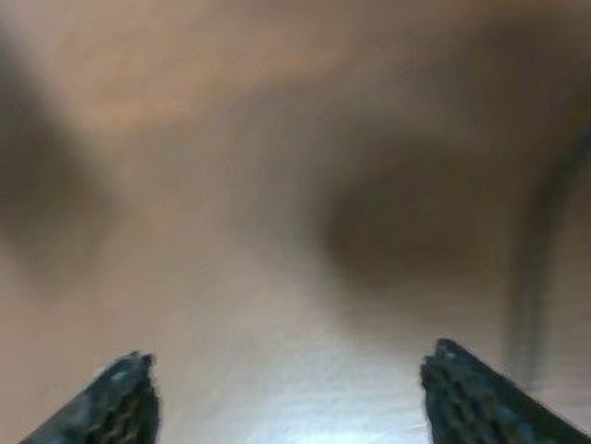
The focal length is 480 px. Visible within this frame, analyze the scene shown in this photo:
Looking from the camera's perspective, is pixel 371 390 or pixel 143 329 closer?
pixel 371 390

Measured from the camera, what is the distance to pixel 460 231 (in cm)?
18.3

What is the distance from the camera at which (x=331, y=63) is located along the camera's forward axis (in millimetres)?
207

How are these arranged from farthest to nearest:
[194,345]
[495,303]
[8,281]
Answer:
[8,281]
[194,345]
[495,303]

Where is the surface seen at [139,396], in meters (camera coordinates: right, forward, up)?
(-0.028, 0.085, -0.032)

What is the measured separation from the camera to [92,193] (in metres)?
0.224

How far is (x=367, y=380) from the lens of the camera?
18.1cm

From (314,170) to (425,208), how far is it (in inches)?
1.88

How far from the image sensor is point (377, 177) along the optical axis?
194 millimetres

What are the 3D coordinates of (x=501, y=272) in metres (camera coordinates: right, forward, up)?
(0.075, 0.177, -0.018)

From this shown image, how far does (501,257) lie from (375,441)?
0.082 metres

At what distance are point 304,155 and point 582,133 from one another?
10.6 cm

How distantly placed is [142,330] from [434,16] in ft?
0.603

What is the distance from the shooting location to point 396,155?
19.4cm

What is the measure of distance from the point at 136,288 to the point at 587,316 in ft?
0.584

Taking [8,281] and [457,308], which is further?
[8,281]

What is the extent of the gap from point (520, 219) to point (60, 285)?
0.201 m

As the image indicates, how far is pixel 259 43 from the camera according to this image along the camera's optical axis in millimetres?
218

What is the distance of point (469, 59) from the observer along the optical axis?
194 mm

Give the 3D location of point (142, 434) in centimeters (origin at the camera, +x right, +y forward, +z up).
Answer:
(-2.8, 8.6, -3.9)

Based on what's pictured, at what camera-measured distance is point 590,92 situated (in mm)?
181

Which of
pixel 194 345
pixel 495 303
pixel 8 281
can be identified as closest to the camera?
pixel 495 303
